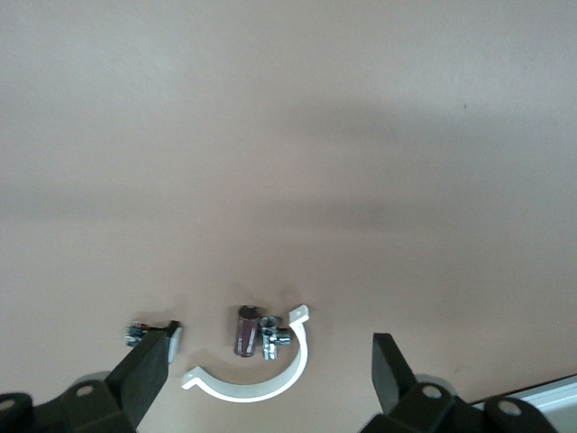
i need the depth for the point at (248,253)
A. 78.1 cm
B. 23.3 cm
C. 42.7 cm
C.
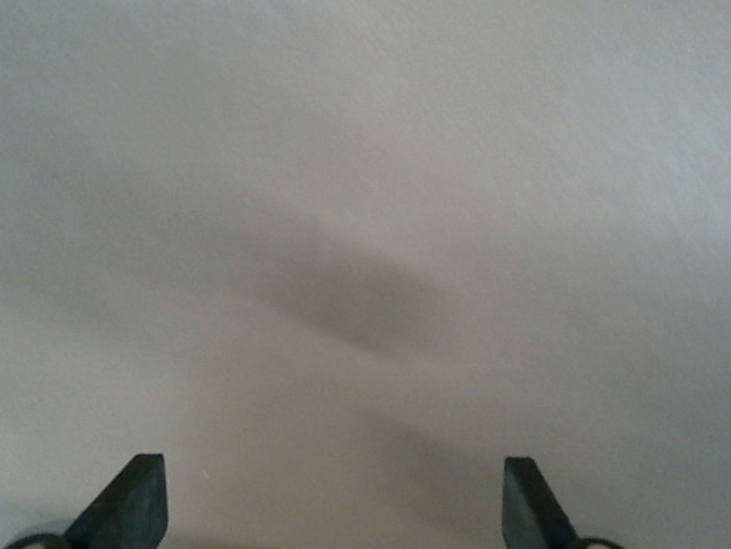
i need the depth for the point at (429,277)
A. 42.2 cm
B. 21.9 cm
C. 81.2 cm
B.
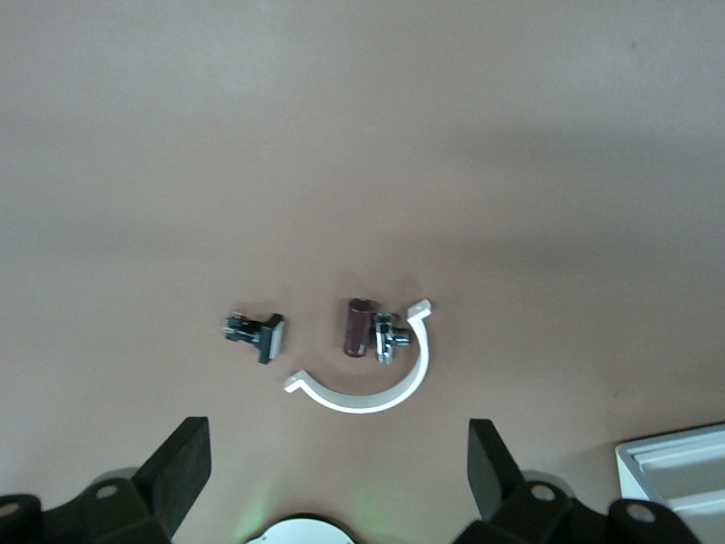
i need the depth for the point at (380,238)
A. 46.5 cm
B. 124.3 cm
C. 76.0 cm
A.
